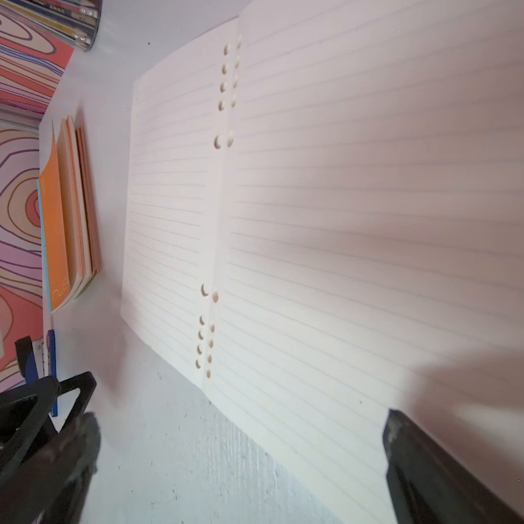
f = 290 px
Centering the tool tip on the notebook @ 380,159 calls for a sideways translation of 4.9 cm to the right.
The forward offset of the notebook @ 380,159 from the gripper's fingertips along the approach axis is 5.1 cm.
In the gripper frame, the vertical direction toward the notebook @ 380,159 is up.
